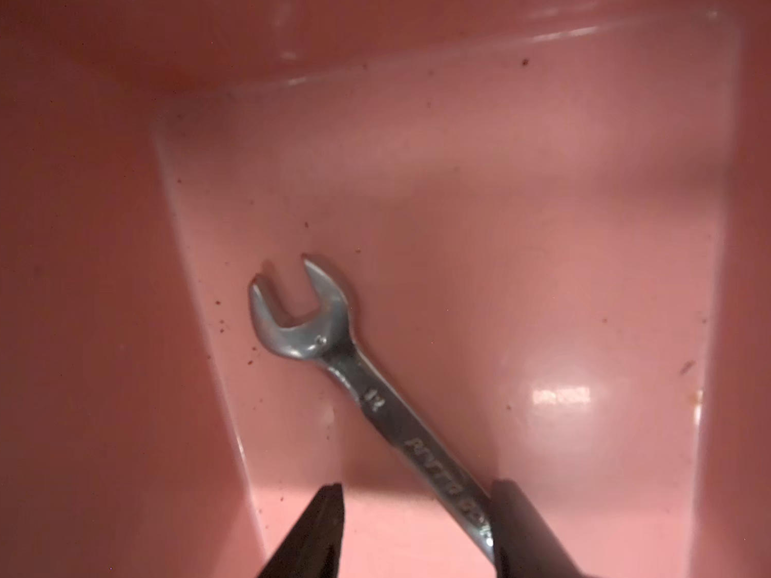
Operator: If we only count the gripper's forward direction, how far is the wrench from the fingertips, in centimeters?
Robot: 1.5 cm
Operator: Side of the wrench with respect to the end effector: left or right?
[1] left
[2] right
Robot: [1] left
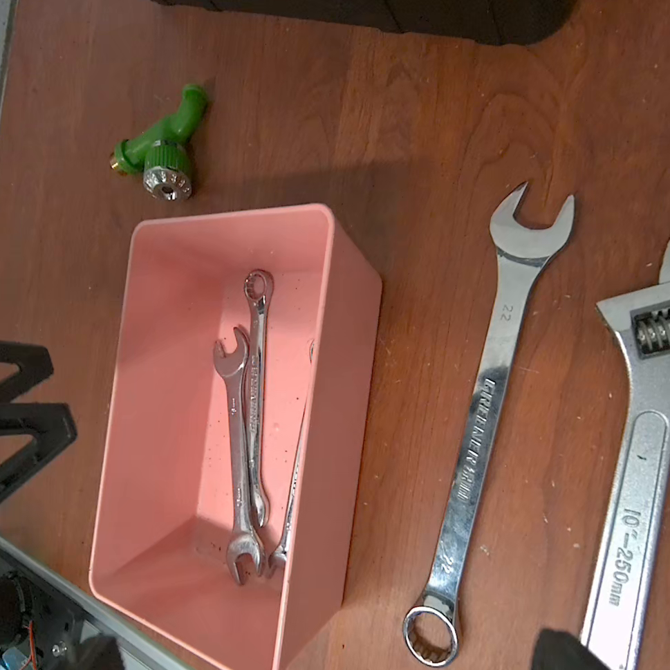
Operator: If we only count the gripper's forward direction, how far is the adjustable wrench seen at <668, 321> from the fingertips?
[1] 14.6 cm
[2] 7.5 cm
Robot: [1] 14.6 cm
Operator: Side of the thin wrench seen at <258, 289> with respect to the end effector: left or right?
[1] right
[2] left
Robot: [2] left
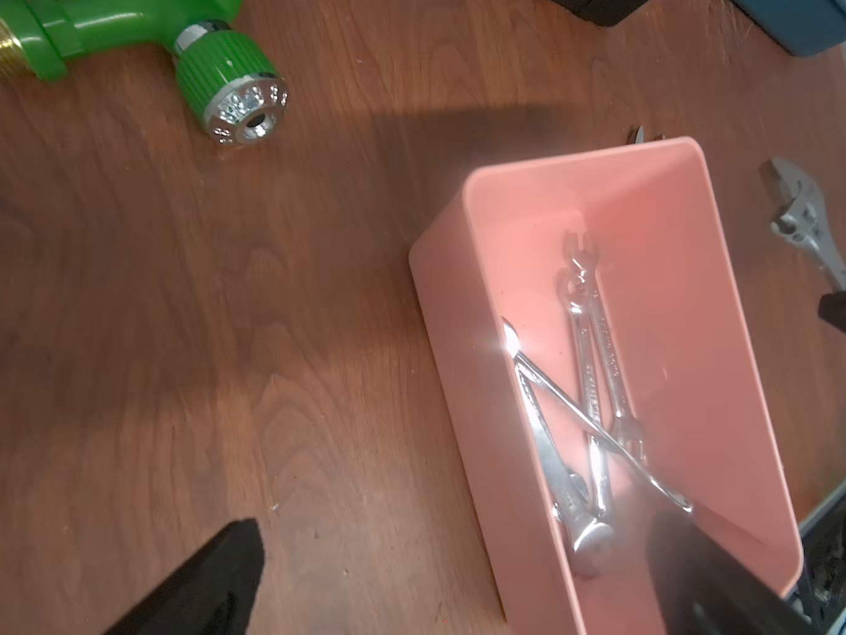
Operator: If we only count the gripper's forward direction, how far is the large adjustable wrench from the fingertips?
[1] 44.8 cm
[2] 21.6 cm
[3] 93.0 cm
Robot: [2] 21.6 cm
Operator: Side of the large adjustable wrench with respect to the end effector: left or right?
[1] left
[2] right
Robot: [2] right
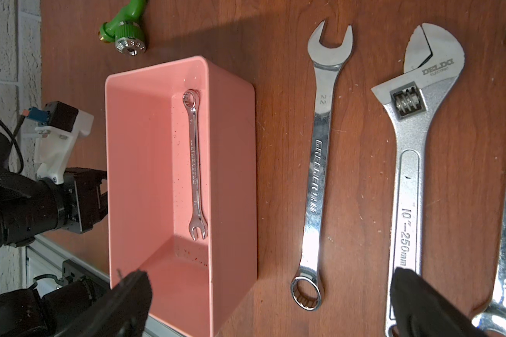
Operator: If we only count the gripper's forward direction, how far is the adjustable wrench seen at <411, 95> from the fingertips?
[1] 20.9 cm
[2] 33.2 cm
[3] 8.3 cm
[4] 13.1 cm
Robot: [4] 13.1 cm
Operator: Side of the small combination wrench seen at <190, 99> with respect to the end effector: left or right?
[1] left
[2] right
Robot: [1] left
